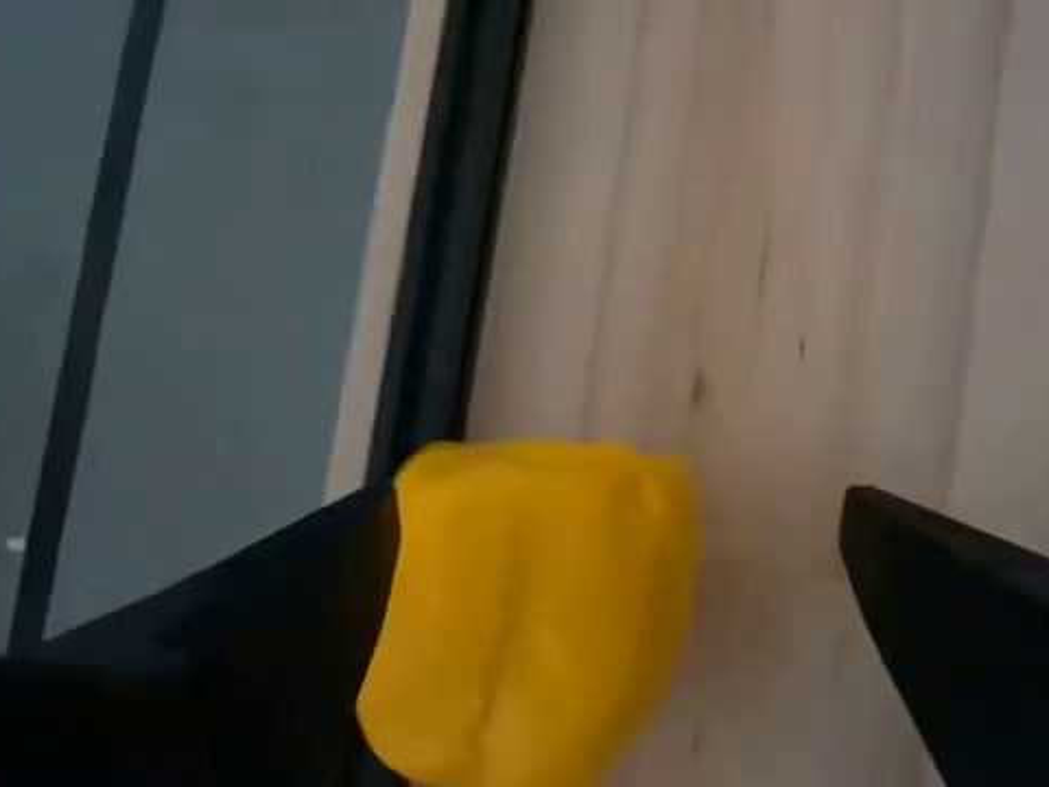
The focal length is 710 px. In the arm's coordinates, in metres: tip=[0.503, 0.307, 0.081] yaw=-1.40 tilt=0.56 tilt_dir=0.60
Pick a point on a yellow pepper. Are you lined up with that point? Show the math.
Yellow pepper: pixel (532, 602)
Going straight down, the gripper lands at: (663, 520)
Error right in the picture ≈ -0.023 m
Error up in the picture ≈ -0.015 m
Picture right, in the arm's axes = (cos(yaw), sin(yaw)) = (cos(-1.40), sin(-1.40)) = (0.170, -0.985)
Picture up, in the arm's axes = (-sin(yaw), cos(yaw)) = (0.985, 0.170)
Move = error right · picture right + error up · picture up = -0.023 · (0.170, -0.985) + (-0.015) · (0.985, 0.170) = (-0.019, 0.020) m
New position = tip + move = (0.503, 0.307) + (-0.019, 0.020) = (0.484, 0.327) m
Length of the move = √((-0.019)² + 0.020²) = 0.028 m
Lined up (within 0.02 m)? 0.028 ≥ 0.02, so no
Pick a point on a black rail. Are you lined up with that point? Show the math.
Black rail: pixel (457, 241)
Going straight down, the gripper lands at: (663, 520)
Error right in the picture ≈ -0.061 m
Error up in the picture ≈ 0.076 m
Picture right, in the arm's axes = (cos(yaw), sin(yaw)) = (cos(-1.40), sin(-1.40)) = (0.170, -0.985)
Picture up, in the arm's axes = (-sin(yaw), cos(yaw)) = (0.985, 0.170)
Move = error right · picture right + error up · picture up = -0.061 · (0.170, -0.985) + 0.076 · (0.985, 0.170) = (0.064, 0.073) m
New position = tip + move = (0.503, 0.307) + (0.064, 0.073) = (0.567, 0.380) m
Length of the move = √(0.064² + 0.073²) = 0.097 m
Lined up (within 0.02 m)? 0.097 ≥ 0.02, so no
